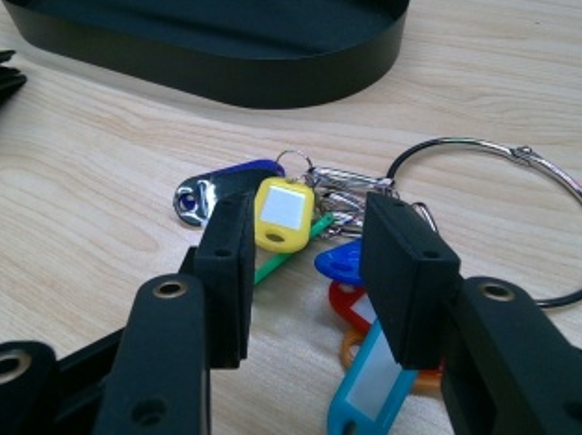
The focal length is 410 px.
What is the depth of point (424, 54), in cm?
24.7
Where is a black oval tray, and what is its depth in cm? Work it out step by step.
Position in the image: (242, 32)
Opposite edges: (45, 48), (398, 48)
Size in the image = 398 − 45 = 353 px
Actual size ≈ 22.6 cm
Depth = focal length × actual size / size in the image = 410 × 22.6 / 353 = 26.2 cm
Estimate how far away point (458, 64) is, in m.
0.239
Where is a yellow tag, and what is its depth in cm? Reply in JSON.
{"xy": [283, 197], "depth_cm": 15.0}
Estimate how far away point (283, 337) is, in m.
0.140
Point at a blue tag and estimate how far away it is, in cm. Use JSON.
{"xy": [335, 263], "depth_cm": 12.8}
